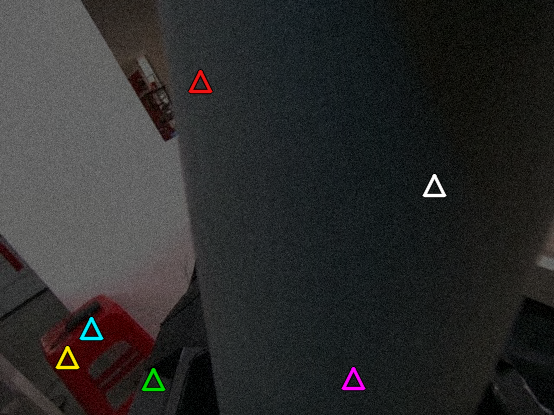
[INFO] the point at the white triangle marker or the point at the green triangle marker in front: point at the white triangle marker
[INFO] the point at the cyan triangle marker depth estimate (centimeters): 105
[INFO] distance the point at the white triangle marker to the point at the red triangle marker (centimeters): 3
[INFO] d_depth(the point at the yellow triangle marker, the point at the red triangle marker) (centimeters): 98
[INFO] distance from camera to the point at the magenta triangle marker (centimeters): 6
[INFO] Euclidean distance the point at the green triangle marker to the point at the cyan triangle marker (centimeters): 117
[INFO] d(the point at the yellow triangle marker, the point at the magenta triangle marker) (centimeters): 122
